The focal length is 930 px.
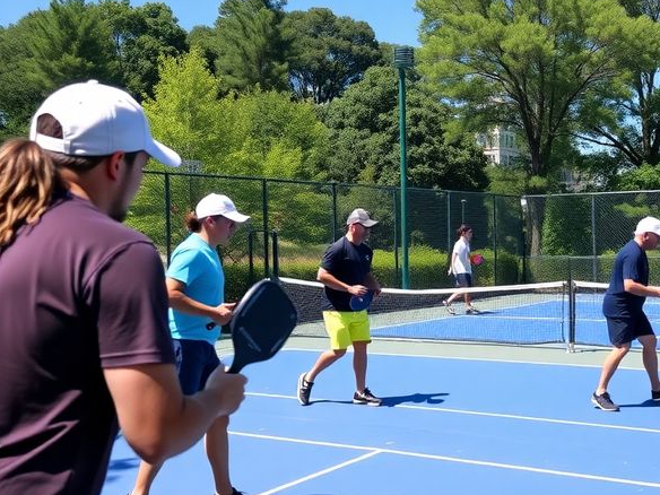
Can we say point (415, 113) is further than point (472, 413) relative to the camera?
Yes

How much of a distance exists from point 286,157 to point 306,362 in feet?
80.6

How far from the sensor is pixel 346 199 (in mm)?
21080

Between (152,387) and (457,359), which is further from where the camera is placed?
(457,359)

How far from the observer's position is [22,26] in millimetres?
53265

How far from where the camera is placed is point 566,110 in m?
35.1

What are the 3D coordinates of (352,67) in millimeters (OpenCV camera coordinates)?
(1755, -14139, 72769)

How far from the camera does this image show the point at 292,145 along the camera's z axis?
1693 inches

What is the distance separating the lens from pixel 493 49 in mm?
33521

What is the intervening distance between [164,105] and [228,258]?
49.0 ft

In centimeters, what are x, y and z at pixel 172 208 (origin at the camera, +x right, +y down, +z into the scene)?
(-319, -79, 1914)

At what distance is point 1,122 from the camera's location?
46.6 meters

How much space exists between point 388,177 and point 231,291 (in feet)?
85.8

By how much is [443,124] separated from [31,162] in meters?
36.6

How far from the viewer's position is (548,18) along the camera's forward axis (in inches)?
1317

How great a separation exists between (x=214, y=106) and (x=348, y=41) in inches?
1661

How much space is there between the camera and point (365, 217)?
914 centimetres

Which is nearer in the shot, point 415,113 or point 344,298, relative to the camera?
point 344,298

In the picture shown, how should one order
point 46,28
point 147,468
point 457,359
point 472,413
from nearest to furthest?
point 147,468 → point 472,413 → point 457,359 → point 46,28

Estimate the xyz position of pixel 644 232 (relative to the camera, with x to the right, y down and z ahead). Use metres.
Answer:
(3.03, -0.15, 8.70)

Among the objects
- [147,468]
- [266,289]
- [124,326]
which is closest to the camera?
[124,326]

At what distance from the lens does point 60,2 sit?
1595 inches

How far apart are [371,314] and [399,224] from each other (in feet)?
9.61
